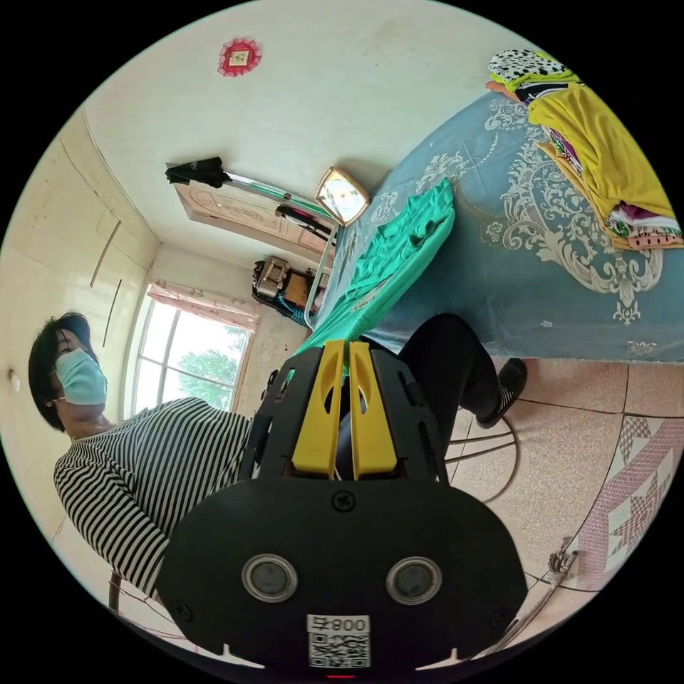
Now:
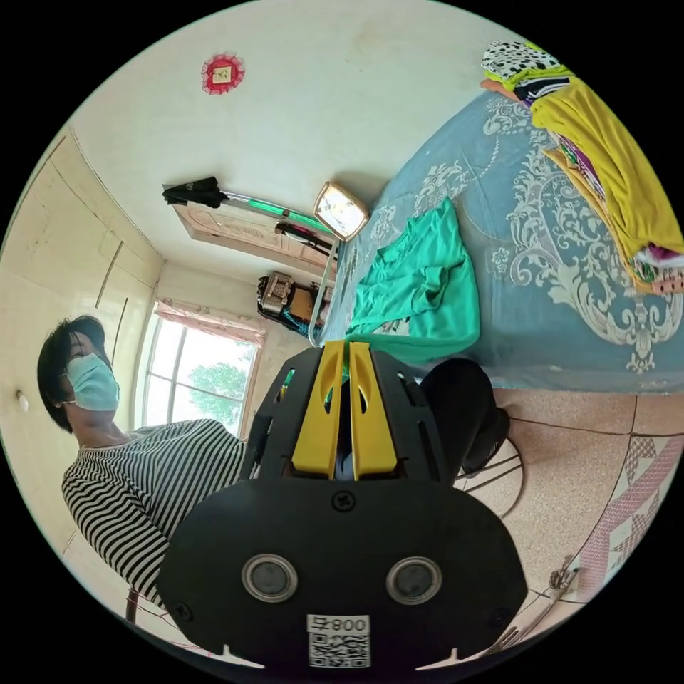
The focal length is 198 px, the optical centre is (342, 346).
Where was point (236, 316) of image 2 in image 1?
[230, 300]
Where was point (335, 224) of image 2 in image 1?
[336, 209]
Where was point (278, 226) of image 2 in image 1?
[278, 209]
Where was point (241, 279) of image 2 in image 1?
[236, 263]
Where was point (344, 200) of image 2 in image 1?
[347, 187]
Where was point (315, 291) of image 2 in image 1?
[310, 278]
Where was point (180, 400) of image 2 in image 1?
[170, 386]
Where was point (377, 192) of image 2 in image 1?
[380, 179]
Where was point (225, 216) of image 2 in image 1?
[226, 197]
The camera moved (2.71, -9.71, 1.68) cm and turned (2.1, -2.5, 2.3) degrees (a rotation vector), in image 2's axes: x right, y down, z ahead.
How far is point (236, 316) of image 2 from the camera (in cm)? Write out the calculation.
Same point in image 1: (230, 300)
Lens distortion: too large to triangulate
Estimated depth ≈ 377.4 cm
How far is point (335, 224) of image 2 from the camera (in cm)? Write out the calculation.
Same point in image 1: (336, 209)
Lens distortion: too large to triangulate
Estimated depth ≈ 161.2 cm
